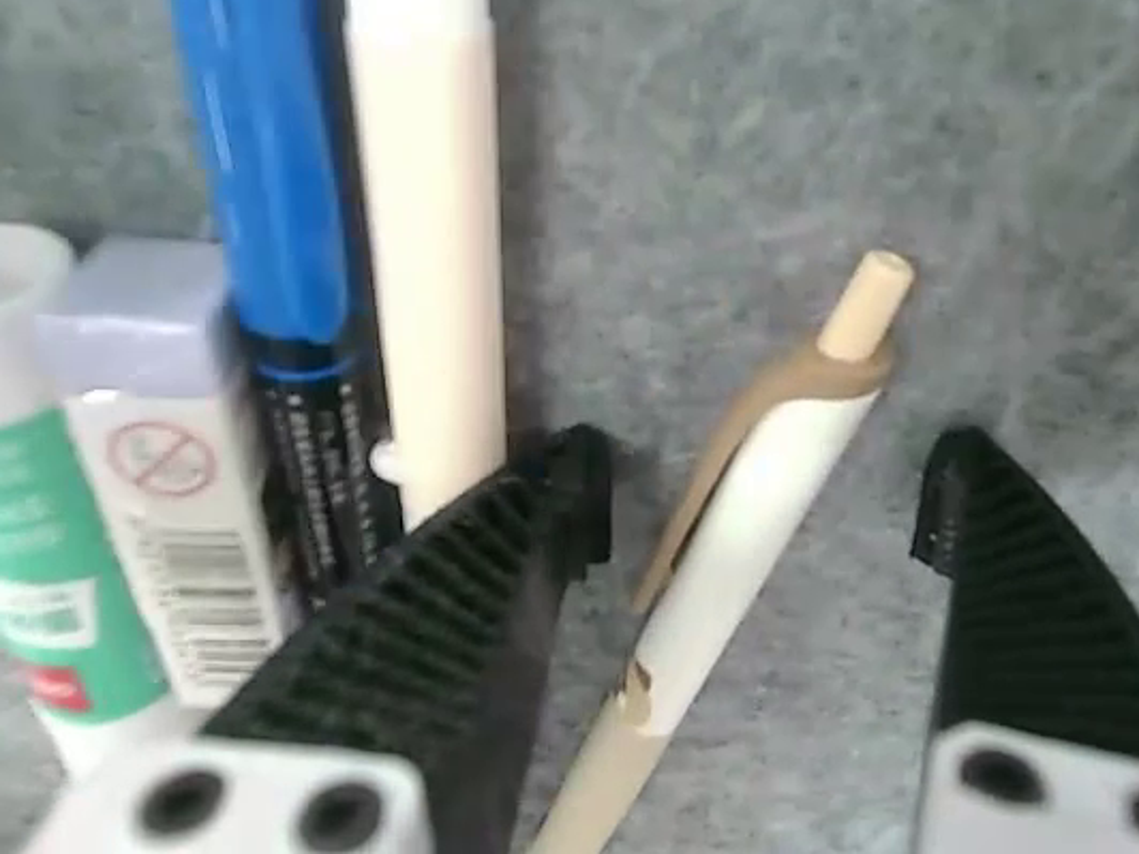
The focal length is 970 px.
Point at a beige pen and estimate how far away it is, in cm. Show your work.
Location: (750, 510)
Opposite edges: (669, 527), (763, 584)
Span in pixels = √((763 − 669)² + (584 − 527)²) = 110 px
True span ≈ 1.3 cm
Depth = focal length × true span / span in pixels = 970 × 1.3 / 110 = 11.5 cm
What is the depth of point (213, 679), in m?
0.120
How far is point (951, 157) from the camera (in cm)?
8.9
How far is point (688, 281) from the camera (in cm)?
9.8
